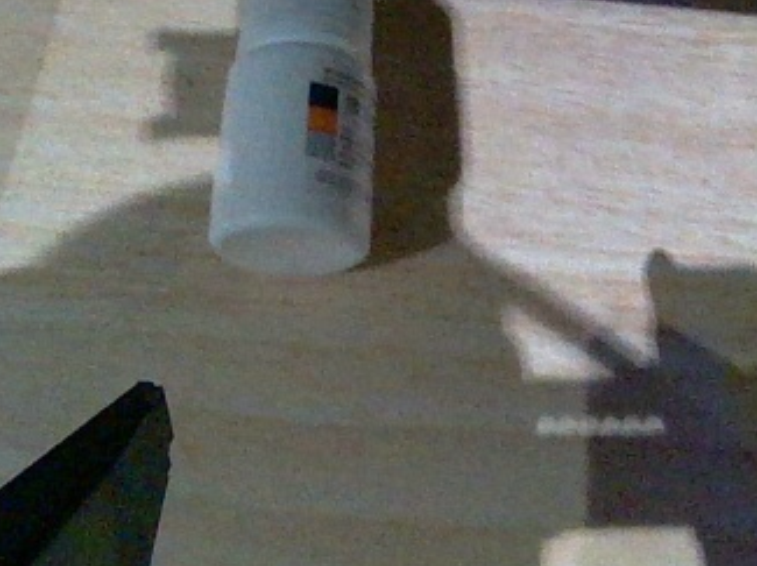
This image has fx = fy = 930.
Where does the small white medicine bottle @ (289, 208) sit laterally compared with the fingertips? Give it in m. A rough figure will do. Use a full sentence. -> With respect to the gripper tips, the lateral displacement of the small white medicine bottle is 0.04 m to the left.
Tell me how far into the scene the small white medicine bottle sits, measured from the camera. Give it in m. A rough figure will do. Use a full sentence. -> The distance between the camera and the small white medicine bottle comes out to 0.16 m.
